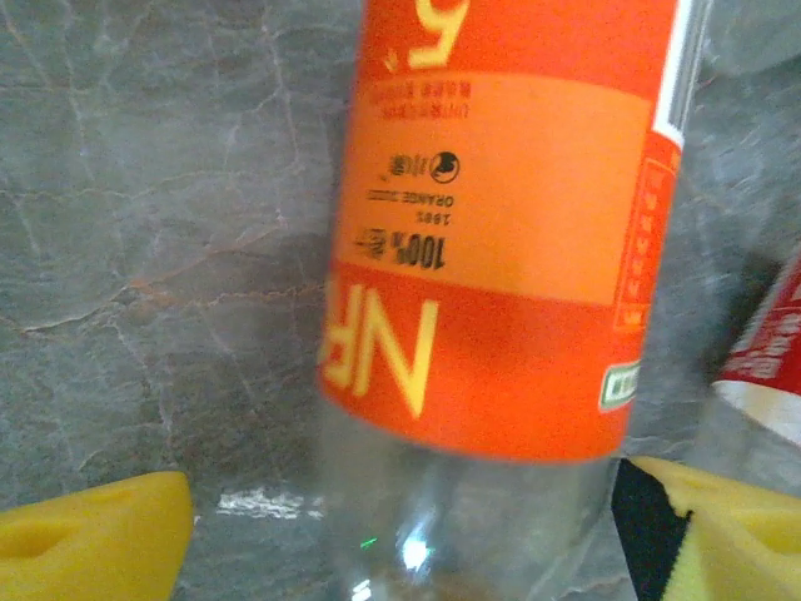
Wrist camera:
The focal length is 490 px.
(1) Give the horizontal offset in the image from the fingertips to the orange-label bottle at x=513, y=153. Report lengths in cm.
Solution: right by 1.5cm
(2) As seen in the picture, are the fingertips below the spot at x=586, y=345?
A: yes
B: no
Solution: A
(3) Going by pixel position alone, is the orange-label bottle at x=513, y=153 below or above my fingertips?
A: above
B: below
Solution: A
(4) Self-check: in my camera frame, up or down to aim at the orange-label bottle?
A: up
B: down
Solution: A
